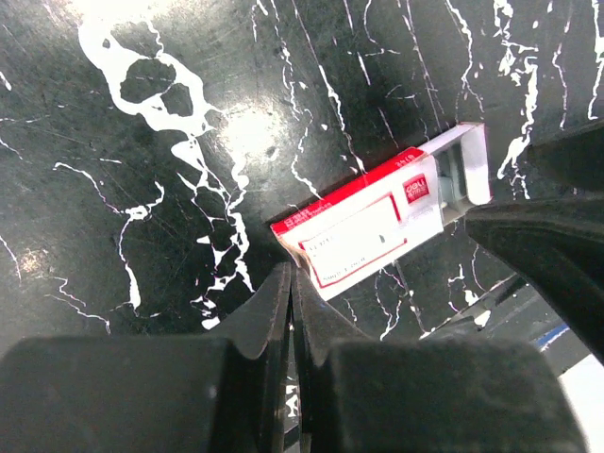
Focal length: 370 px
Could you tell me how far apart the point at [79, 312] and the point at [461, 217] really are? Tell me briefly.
It's about 172 mm.
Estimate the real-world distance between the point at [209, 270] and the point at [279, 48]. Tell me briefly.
Straight line: 85 mm.
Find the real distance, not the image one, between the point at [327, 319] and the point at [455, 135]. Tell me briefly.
I get 105 mm.
